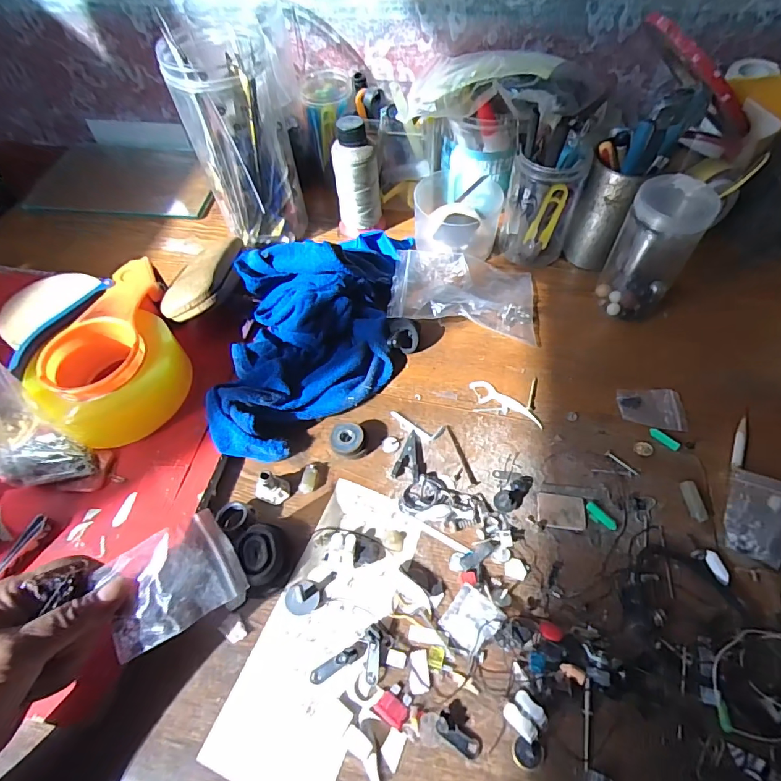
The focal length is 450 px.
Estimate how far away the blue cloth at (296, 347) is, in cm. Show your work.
Edges: (278, 242), (278, 462)
Physical span ≈ 21.2 cm
Span in the image = 462 - 242 = 220 px
Depth = focal length * physical span / span in the image = 450 * 21.2 / 220 = 43.4 cm
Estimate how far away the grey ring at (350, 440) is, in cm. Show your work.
Edges: (329, 440), (366, 440)
Physical span ≈ 3.1 cm
Span in the image = 366 - 329 = 37 px
Depth = focal length * physical span / span in the image = 450 * 3.1 / 37 = 37.7 cm
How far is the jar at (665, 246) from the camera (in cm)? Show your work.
Edges: (695, 178), (605, 313)
Physical span ≈ 15.4 cm
Span in the image = sqrt((695 - 605)^2 + (313 - 178)^2) = 162 px
Depth = focal length * physical span / span in the image = 450 * 15.4 / 162 = 42.8 cm
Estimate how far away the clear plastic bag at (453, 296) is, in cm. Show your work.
Edges: (394, 277), (534, 306)
Physical span ≈ 15.1 cm
Span in the image = sqrt((534 - 394)^2 + (306 - 277)^2) = 143 px
Depth = focal length * physical span / span in the image = 450 * 15.1 / 143 = 47.5 cm
